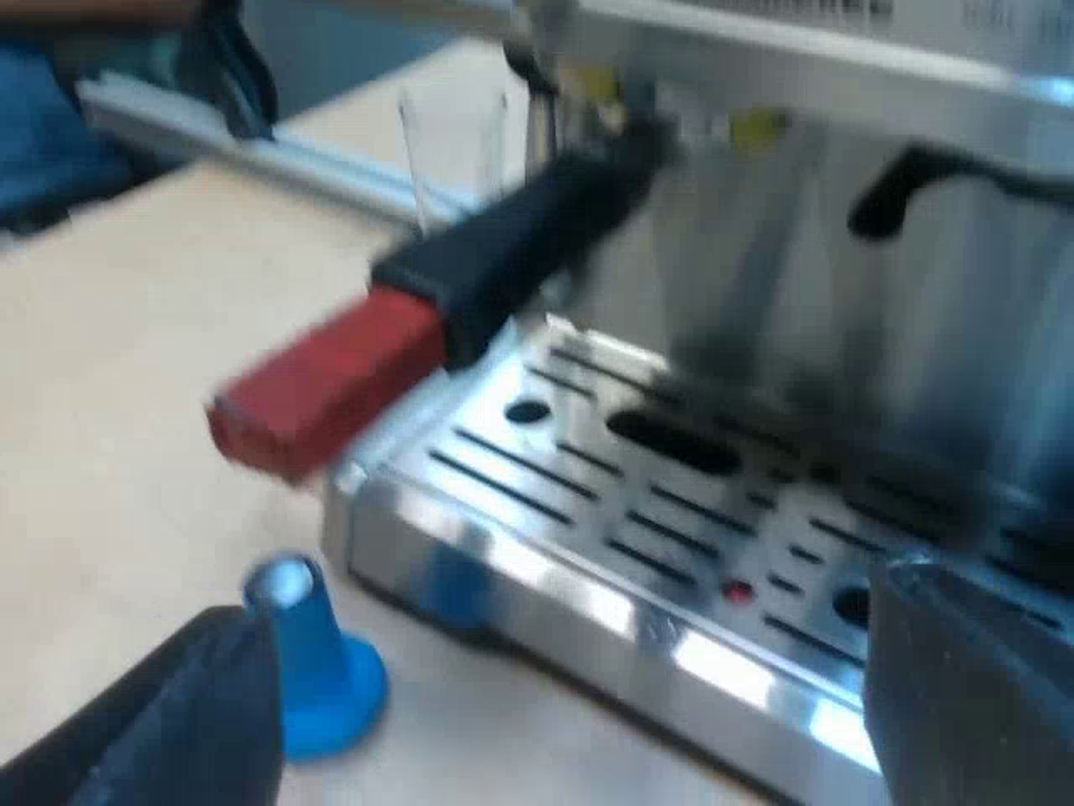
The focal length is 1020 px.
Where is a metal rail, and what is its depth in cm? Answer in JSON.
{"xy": [252, 143], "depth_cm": 66.4}
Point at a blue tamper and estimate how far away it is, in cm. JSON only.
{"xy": [311, 655], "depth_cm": 33.2}
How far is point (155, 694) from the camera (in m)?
0.082
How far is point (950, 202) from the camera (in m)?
0.322
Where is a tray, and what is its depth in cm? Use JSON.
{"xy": [672, 504], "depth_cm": 36.4}
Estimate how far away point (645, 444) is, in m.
0.393
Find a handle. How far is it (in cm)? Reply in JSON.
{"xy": [521, 235], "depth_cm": 23.5}
